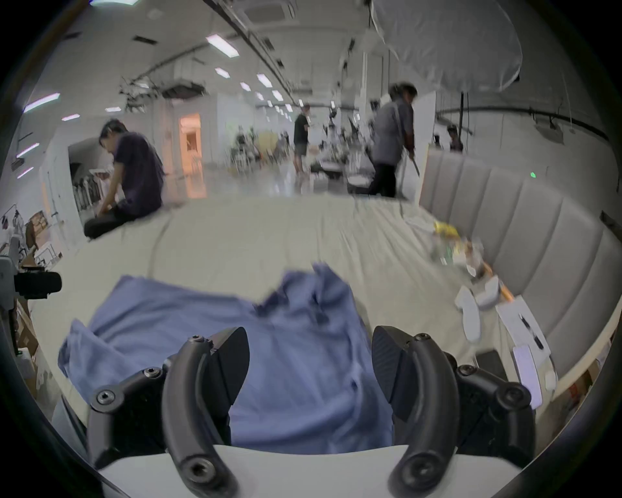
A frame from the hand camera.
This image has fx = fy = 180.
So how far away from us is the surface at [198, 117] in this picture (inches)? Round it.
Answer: About 194 in.
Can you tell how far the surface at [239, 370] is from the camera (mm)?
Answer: Around 69 mm.
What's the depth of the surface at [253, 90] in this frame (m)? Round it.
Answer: I'd estimate 4.91 m.
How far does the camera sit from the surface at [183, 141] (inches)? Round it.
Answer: The depth is 206 in.
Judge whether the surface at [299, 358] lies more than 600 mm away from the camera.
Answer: no
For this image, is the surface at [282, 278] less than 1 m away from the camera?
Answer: yes
